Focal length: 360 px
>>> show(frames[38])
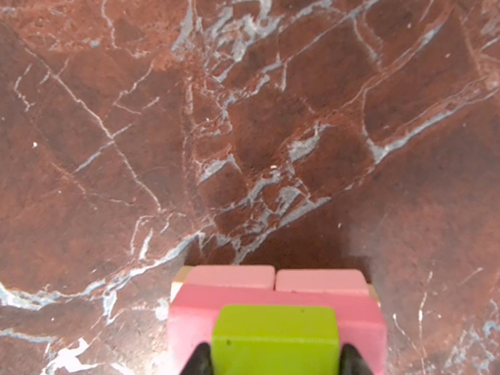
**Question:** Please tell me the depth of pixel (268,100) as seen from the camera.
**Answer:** About 13.5 centimeters.

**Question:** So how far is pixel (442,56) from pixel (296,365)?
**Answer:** About 10.7 centimeters.

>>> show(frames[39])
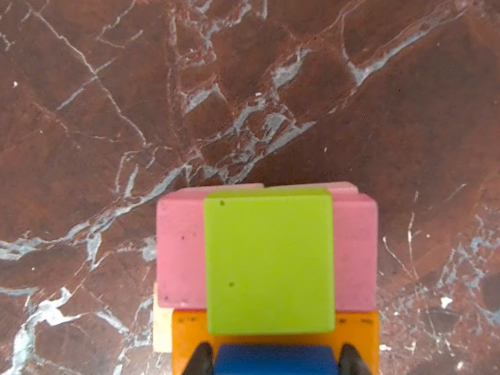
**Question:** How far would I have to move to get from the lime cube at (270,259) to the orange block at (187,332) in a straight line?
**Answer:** About 3.7 centimeters.

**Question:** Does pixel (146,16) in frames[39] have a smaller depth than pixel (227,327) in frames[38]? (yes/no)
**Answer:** No.

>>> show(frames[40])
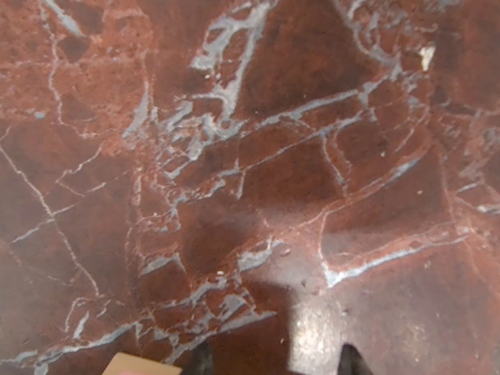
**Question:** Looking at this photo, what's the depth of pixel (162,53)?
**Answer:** About 11.7 centimeters.

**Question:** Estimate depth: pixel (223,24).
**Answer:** About 11.2 centimeters.

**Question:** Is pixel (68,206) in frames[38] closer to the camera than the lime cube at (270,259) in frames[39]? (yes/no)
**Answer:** No.

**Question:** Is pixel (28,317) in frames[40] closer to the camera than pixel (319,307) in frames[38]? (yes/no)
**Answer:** No.

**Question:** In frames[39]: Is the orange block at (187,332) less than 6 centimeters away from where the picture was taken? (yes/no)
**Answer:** No.

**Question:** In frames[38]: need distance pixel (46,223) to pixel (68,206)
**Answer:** About 1.2 centimeters.

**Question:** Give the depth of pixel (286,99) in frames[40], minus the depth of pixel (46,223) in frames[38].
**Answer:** -4.0 centimeters.

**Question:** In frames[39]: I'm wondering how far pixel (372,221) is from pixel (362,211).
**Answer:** About 0.4 centimeters.

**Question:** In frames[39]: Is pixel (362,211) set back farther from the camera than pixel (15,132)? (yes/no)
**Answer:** No.

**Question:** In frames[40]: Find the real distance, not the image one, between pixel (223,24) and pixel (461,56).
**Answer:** About 7.4 centimeters.

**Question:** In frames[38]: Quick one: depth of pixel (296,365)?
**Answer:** About 8.8 centimeters.

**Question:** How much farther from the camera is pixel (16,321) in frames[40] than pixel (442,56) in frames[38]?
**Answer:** 2.9 centimeters.

